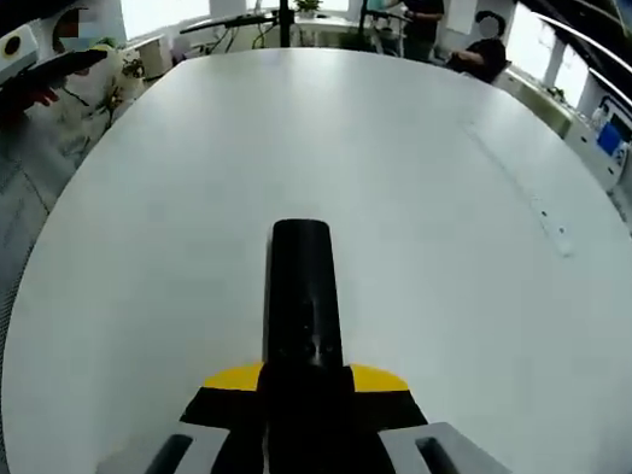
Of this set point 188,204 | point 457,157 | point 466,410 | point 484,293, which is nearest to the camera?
point 466,410

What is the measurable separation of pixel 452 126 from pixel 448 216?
0.219 metres

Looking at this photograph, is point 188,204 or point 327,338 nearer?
point 327,338

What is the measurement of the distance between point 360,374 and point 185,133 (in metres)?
0.306

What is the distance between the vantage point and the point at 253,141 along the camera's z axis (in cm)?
25.0

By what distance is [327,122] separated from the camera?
0.931 feet

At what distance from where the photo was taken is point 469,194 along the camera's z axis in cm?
22.4

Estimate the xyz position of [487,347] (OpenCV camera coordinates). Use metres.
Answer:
(0.118, 0.074, 0.132)

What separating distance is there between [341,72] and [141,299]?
0.500 m

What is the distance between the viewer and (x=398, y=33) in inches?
58.09

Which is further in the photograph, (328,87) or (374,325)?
(328,87)

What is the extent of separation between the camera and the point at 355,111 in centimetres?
31.1

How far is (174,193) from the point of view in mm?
199

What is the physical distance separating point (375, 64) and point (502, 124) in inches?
13.04

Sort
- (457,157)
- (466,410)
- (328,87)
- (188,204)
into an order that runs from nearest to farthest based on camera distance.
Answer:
(466,410)
(188,204)
(457,157)
(328,87)

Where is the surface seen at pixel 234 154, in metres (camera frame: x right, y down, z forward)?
(-0.080, -0.082, 0.234)

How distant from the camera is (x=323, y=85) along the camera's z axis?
1.222ft

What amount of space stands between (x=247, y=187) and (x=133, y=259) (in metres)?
0.111

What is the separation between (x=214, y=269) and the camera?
157mm

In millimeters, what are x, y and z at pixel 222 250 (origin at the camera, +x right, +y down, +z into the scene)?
(-64, 9, 167)

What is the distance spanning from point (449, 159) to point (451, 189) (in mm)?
59

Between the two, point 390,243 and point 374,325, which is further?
point 390,243

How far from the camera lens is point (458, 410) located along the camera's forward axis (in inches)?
4.27
